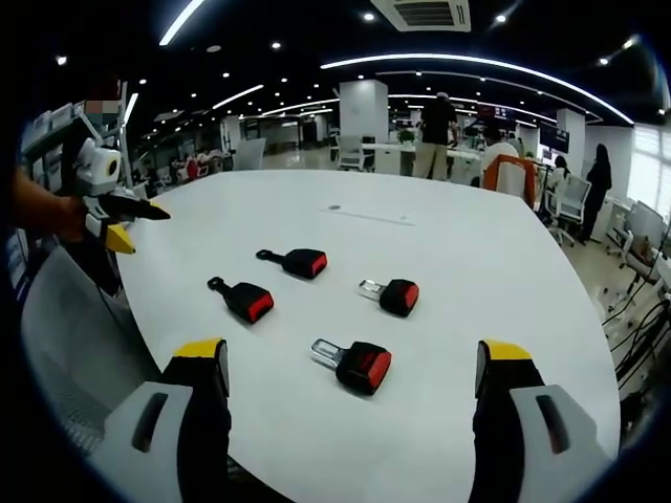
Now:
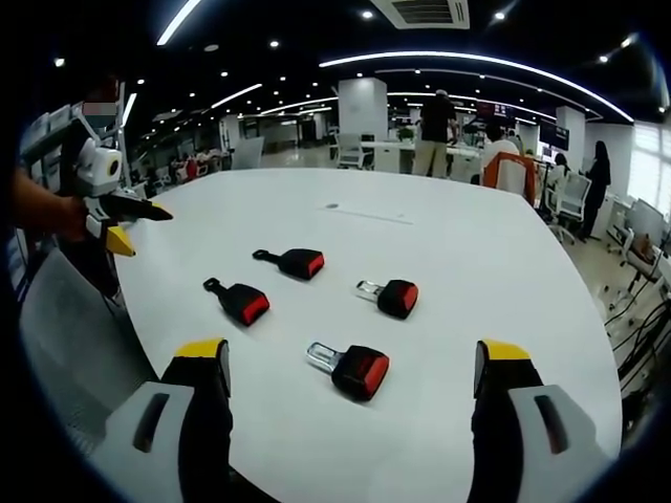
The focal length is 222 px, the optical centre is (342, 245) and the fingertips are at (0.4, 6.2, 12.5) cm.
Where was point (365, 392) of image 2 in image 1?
[368, 386]
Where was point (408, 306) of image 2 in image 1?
[409, 304]
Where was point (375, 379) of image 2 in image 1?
[378, 374]
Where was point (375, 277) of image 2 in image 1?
[377, 276]
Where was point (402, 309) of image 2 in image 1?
[403, 307]
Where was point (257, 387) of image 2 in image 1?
[260, 384]
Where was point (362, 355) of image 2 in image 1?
[365, 351]
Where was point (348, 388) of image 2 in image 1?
[352, 383]
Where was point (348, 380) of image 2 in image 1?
[352, 375]
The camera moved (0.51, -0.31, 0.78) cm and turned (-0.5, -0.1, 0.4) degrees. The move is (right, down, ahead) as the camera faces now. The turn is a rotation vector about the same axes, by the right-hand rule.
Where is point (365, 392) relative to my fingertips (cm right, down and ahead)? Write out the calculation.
In image 1: (368, 386)
Lens distortion: too large to triangulate
Estimated depth ≈ 17.7 cm
Right of the camera ≈ 2.2 cm
Down from the camera ≈ 14.0 cm
Offset = (right, down, depth) − fingertips = (2.2, 14.0, 17.7) − (0.4, 6.2, 12.5) = (1.8, 7.8, 5.2) cm
Between the fingers? no
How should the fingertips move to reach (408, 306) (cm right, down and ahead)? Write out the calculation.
In image 1: (409, 304)
Lens distortion: small
With the camera's turn undone = (409, 304) rotated by (0.5, 0.1, -0.4) degrees = (410, 301)
Disparity in y = 301 − 306 = -5 px, too small to triangulate
Estimated depth ≈ 28.1 cm
Right of the camera ≈ 8.9 cm
Down from the camera ≈ 8.2 cm
Offset = (right, down, depth) − fingertips = (8.9, 8.2, 28.1) − (0.4, 6.2, 12.5) = (8.5, 2.0, 15.6) cm
Between the fingers? no
